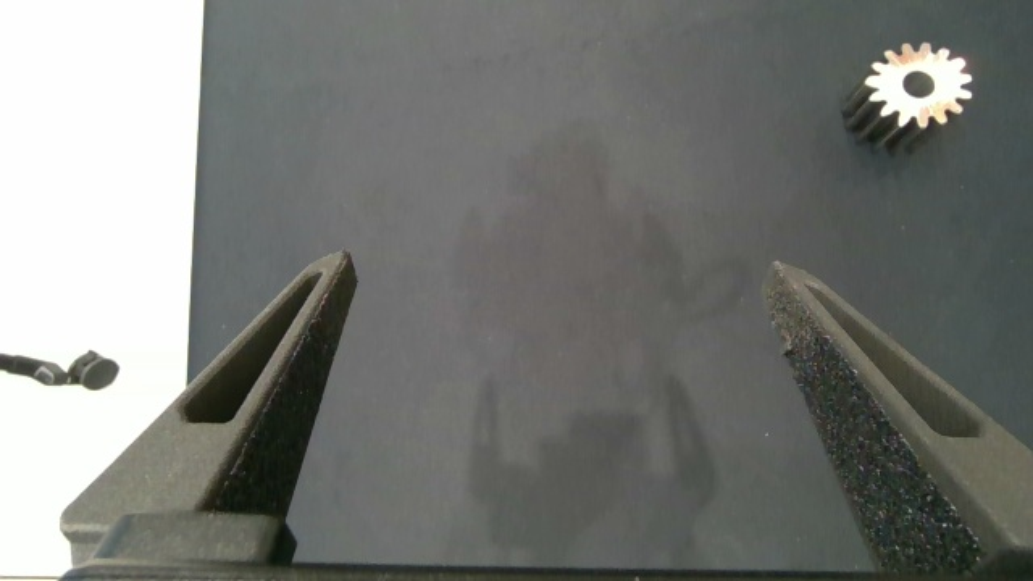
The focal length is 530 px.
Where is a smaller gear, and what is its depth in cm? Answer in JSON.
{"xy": [912, 89], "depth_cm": 28.9}
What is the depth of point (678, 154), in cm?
32.8
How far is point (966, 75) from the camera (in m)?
0.28
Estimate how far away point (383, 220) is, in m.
0.35
